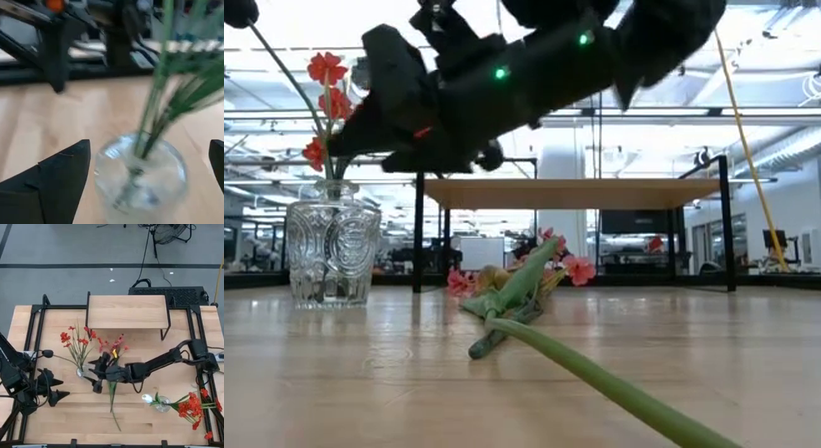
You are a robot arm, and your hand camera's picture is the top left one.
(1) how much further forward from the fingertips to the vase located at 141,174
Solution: Approx. 0.020 m.
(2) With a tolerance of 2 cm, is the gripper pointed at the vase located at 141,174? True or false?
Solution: False
